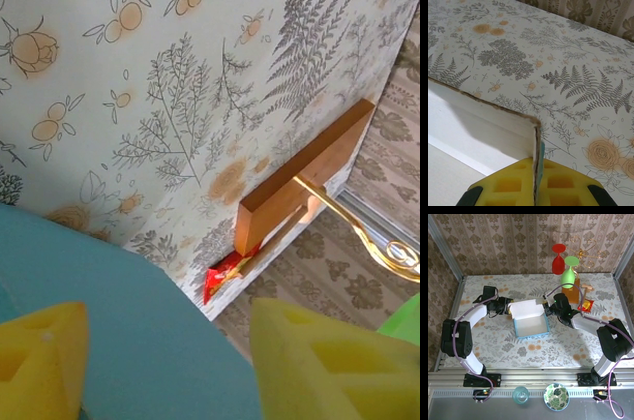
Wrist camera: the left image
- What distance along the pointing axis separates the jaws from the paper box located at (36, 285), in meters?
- 0.040 m
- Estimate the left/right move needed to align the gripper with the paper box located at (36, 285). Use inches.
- Left: 1.8 in
